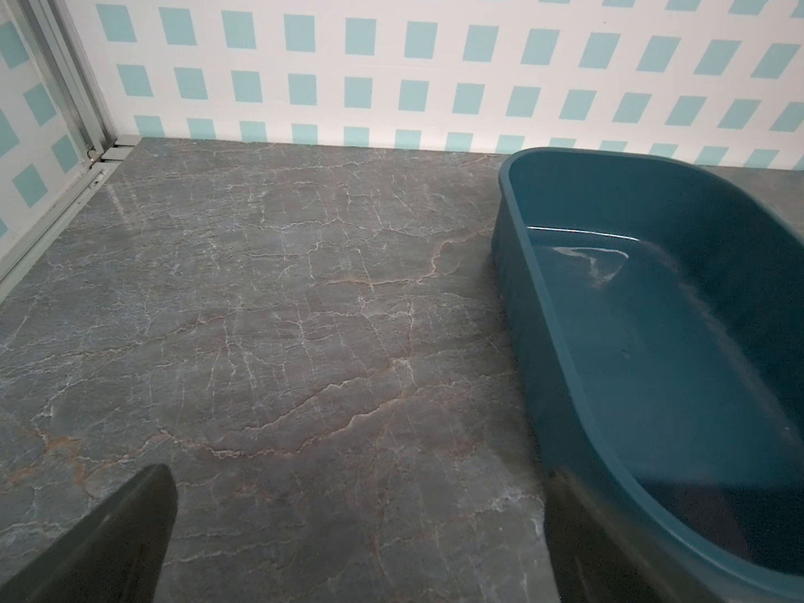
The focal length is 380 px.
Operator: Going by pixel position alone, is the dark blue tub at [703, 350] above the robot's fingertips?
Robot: yes
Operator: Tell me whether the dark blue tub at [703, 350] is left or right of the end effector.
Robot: right
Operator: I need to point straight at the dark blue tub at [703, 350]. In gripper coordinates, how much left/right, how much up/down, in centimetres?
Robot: right: 22.0 and down: 5.8
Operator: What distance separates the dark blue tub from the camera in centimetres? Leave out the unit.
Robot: 23.6
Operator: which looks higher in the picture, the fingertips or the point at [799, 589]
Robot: the fingertips
